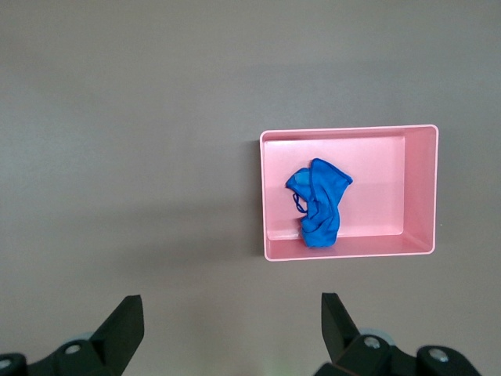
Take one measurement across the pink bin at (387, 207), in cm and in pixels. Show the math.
Physical size ≈ 33.4 cm
Edge pixels: (262, 196), (435, 189)
Size in pixels = sqrt((435 - 262)^2 + (196 - 189)^2) = 173 px
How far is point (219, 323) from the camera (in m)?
0.691
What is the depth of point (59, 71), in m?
0.620
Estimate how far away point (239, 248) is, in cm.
66.8
